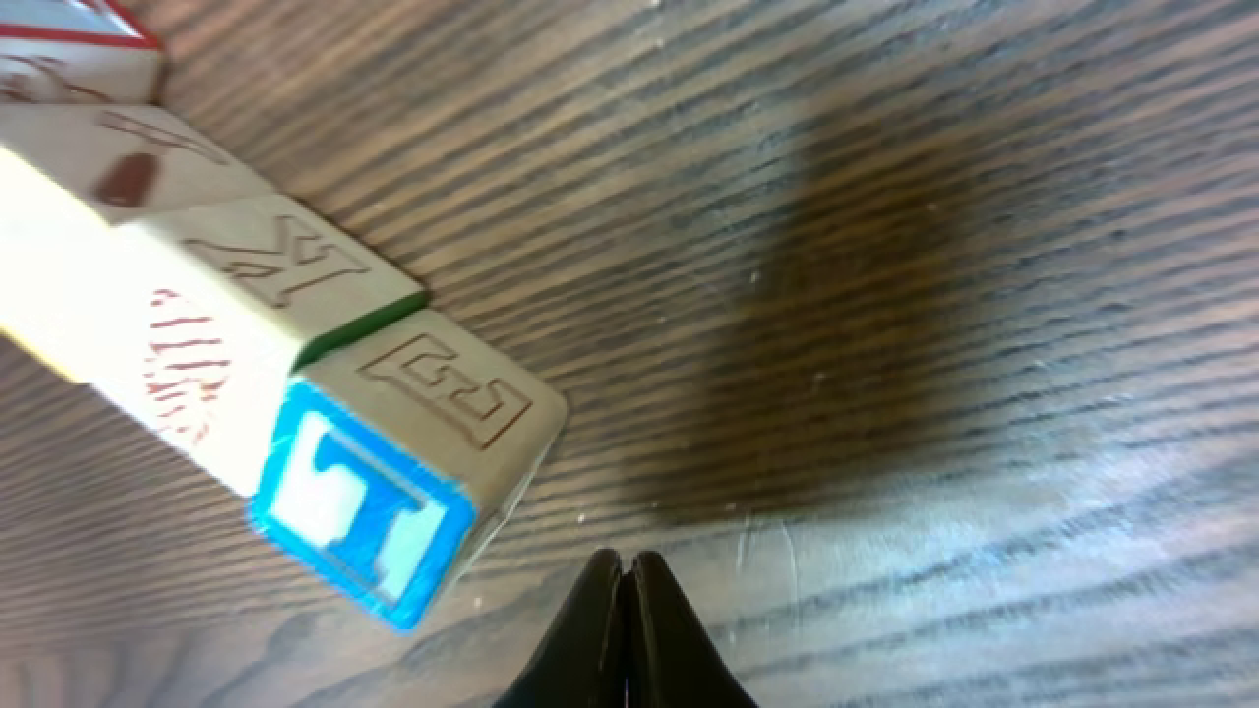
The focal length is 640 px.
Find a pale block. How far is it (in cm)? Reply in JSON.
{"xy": [418, 429], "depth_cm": 8.5}
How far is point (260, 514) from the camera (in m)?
0.091
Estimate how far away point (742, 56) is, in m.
0.079
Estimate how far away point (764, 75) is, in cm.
7.9
